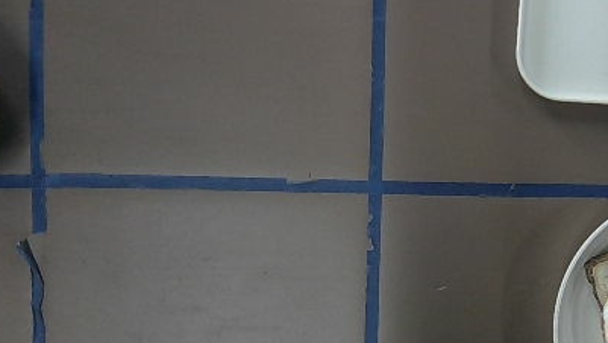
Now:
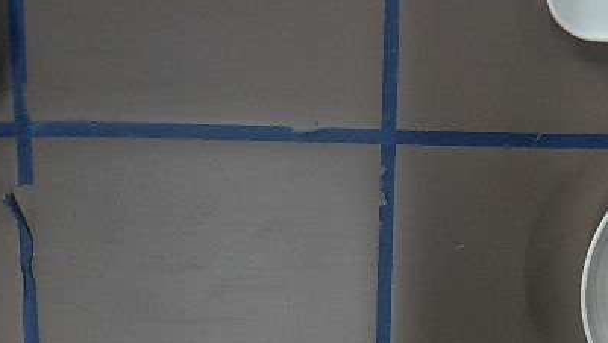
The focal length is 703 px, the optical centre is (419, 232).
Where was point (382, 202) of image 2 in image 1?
[370, 247]
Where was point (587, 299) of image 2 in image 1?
[559, 337]
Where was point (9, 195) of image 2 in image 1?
[24, 241]
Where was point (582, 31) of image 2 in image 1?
[550, 91]
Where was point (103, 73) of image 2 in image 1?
[115, 130]
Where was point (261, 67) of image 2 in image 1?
[259, 125]
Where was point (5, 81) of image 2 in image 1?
[23, 137]
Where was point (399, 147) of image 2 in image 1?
[385, 197]
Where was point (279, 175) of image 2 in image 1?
[275, 222]
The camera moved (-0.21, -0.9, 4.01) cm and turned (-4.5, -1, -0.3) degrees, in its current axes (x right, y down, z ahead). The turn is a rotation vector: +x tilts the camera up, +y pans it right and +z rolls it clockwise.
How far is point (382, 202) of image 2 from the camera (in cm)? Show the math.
In image 1: (370, 247)
Lens distortion: small
Without the rotation = (370, 247) rotated by (4.5, 1, 0.3) degrees = (382, 192)
Shift in y = 192 − 202 = -10 px
Pixels from centre = 192 − 232 = -40 px
Depth = (focal length × move down − pixels from centre × move ahead) / shift = (703 × (-0.9) − (-40) × 4.01) / (-10) = (-632.7 − (-160.4)) / (-10) = -472.3 / (-10) = 47.2 cm
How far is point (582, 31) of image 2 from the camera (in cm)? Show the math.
In image 1: (550, 91)
Lens distortion: small
Without the rotation = (550, 91) rotated by (4.5, 1, 0.3) degrees = (566, 33)
Shift in x = 566 − 582 = -16 px
Pixels from centre = 566 − 419 = 147 px
Depth = (focal length × move right − pixels from centre × move ahead) / shift = (703 × (-0.21) − 147 × 4.01) / (-16) = (-147.63 − 589.47) / (-16) = -737.1 / (-16) = 46.1 cm
